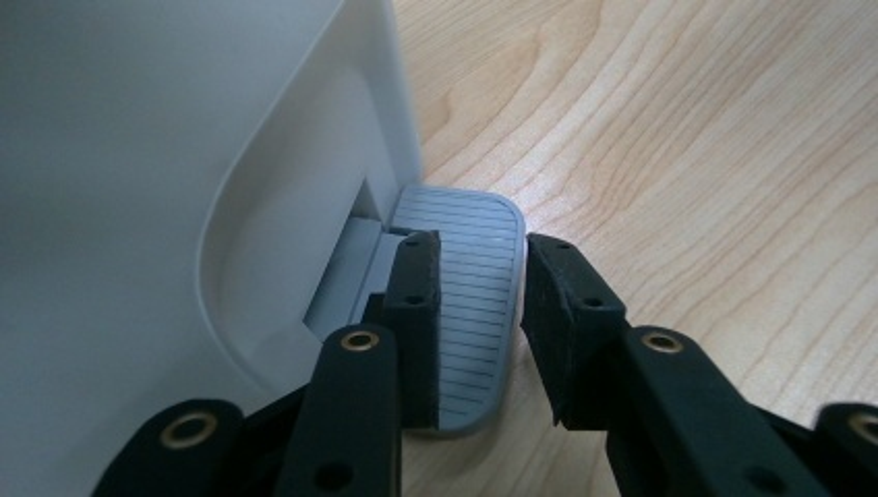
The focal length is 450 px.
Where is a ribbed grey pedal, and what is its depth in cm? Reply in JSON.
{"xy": [477, 222], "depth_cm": 11.9}
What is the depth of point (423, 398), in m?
0.07
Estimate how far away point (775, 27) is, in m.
0.17
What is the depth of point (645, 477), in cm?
6.1
